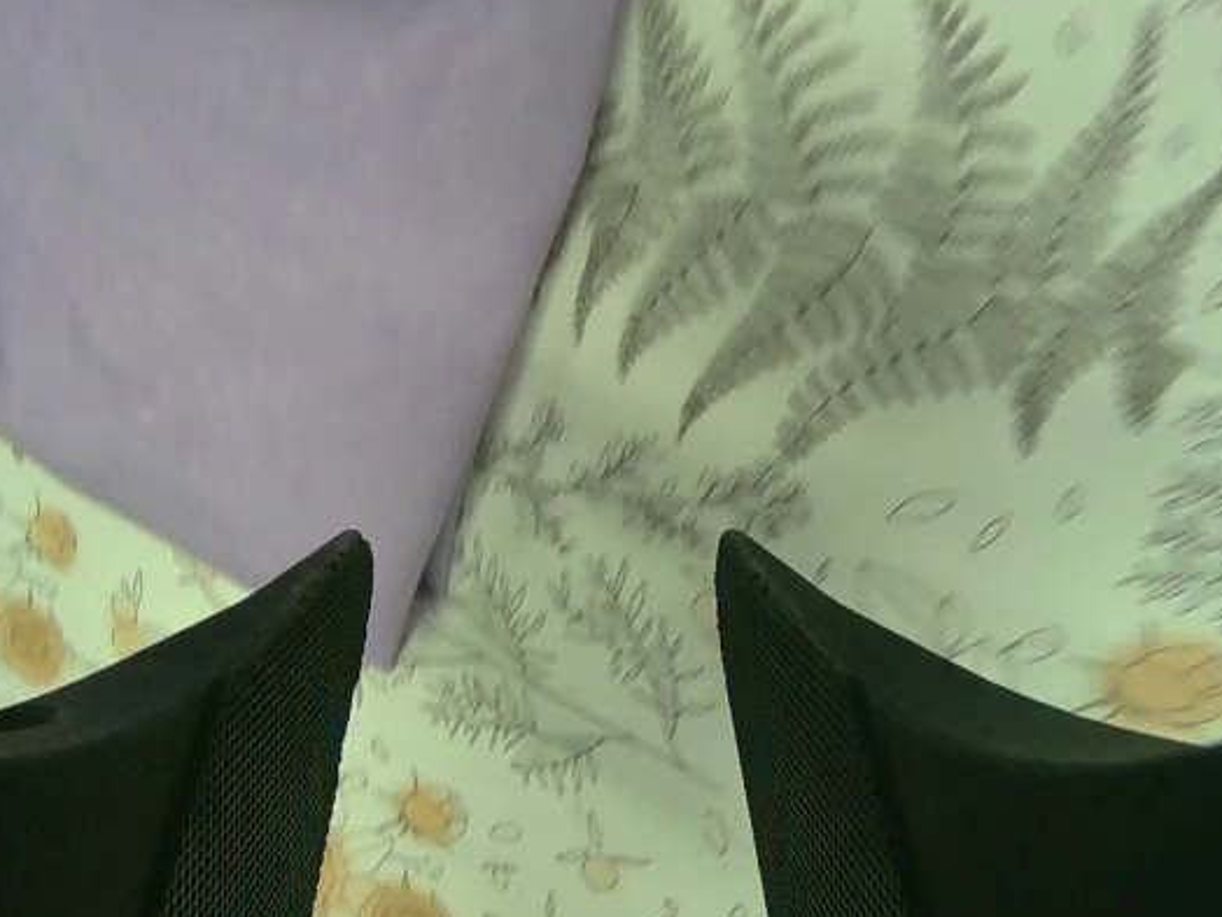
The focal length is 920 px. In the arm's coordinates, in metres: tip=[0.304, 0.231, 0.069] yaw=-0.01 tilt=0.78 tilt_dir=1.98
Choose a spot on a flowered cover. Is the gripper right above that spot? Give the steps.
Flowered cover: pixel (913, 299)
Going straight down, the gripper lands at: (642, 477)
Offset right in the picture ≈ 0.054 m
Offset up in the picture ≈ 0.039 m
Picture right, in the arm's axes = (cos(yaw), sin(yaw)) = (cos(-0.01), sin(-0.01)) = (1.000, -0.010)
Picture up, in the arm's axes = (-sin(yaw), cos(yaw)) = (0.010, 1.000)
Move = offset right * picture right + offset up * picture up = 0.054 * (1.000, -0.010) + 0.039 * (0.010, 1.000) = (0.054, 0.038) m
Target = tip + move = (0.304, 0.231) + (0.054, 0.038) = (0.358, 0.269) m
Distance to move = sqrt(0.054^2 + 0.038^2) = 0.066 m
Lined up (within 0.02 m)? 0.066 >= 0.02, so no
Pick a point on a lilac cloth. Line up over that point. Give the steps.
Lilac cloth: pixel (192, 155)
Going straight down, the gripper lands at: (642, 477)
Offset right in the picture ≈ -0.116 m
Offset up in the picture ≈ 0.073 m
Picture right, in the arm's axes = (cos(yaw), sin(yaw)) = (cos(-0.01), sin(-0.01)) = (1.000, -0.010)
Picture up, in the arm's axes = (-sin(yaw), cos(yaw)) = (0.010, 1.000)
Move = offset right * picture right + offset up * picture up = -0.116 * (1.000, -0.010) + 0.073 * (0.010, 1.000) = (-0.115, 0.074) m
Target = tip + move = (0.304, 0.231) + (-0.115, 0.074) = (0.189, 0.305) m
Distance to move = sqrt((-0.115)^2 + 0.074^2) = 0.137 m
Lined up before moving (within 0.02 m)? 0.137 >= 0.02, so no
